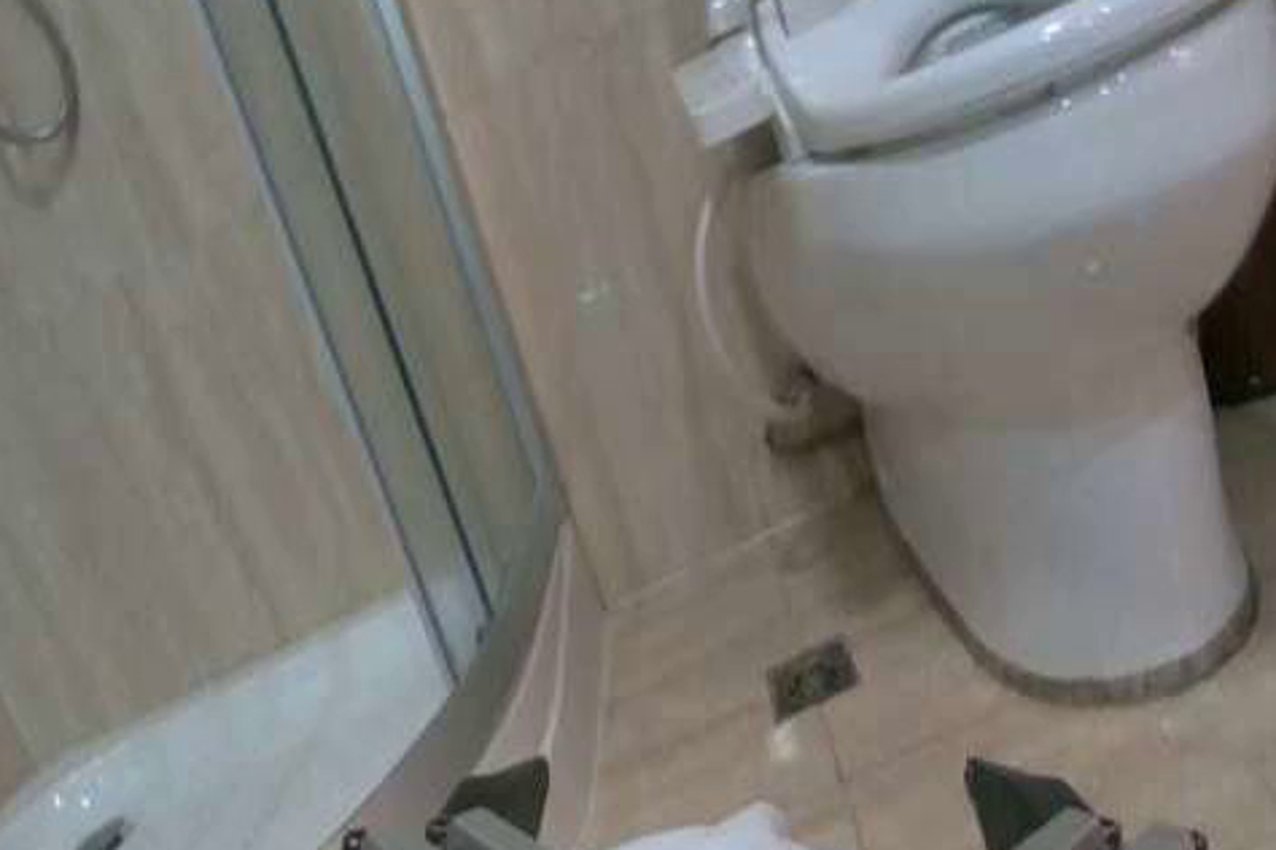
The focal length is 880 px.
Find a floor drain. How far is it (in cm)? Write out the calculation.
Pixel: (822, 671)
Edges: (771, 696), (852, 659)
Apparent size = √((852 - 771)² + (696 - 659)²) = 89 px
Actual size ≈ 9.9 cm
Depth = focal length × actual size / apparent size = 880 × 9.9 / 89 = 97.9 cm
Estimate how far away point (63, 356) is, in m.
1.215
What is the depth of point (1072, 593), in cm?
78.6
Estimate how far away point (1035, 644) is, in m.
0.829
